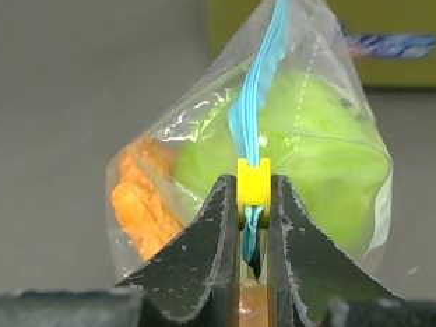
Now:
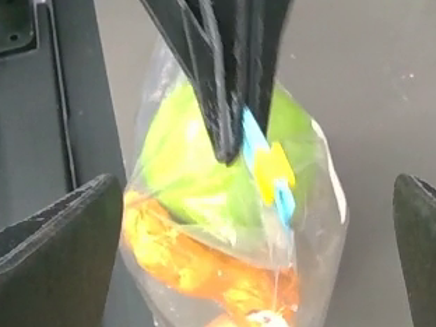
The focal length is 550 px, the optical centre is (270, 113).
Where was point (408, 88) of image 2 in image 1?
hidden
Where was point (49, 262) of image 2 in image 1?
on the gripper
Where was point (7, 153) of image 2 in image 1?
out of view
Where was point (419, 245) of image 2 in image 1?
on the gripper
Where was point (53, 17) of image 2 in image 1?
out of view
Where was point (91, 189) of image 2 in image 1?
on the gripper
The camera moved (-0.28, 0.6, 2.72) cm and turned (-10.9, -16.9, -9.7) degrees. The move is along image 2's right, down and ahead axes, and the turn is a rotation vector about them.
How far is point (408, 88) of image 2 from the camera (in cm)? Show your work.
Same point in image 1: hidden, so can't triangulate
Estimated depth ≈ 41.7 cm
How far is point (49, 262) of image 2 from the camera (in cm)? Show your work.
Same point in image 1: it moves with the camera, so can't triangulate
Estimated depth ≈ 9.6 cm
